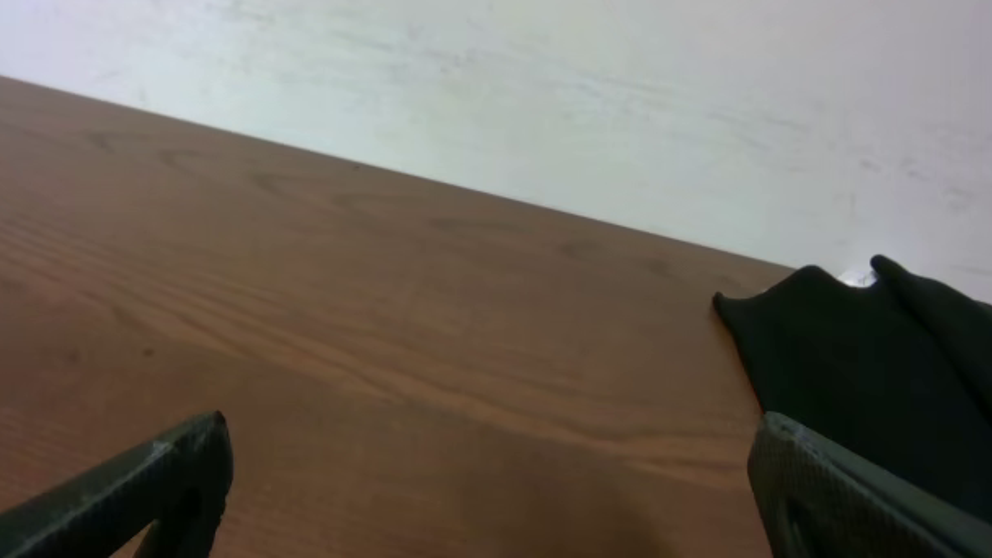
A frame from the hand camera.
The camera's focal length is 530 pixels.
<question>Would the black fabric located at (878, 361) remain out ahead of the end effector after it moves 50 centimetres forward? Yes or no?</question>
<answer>no</answer>
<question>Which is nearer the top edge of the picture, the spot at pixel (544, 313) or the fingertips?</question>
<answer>the spot at pixel (544, 313)</answer>
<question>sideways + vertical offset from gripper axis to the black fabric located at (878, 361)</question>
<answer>right: 285 millimetres, down: 155 millimetres</answer>
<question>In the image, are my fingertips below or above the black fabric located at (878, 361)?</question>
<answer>below</answer>
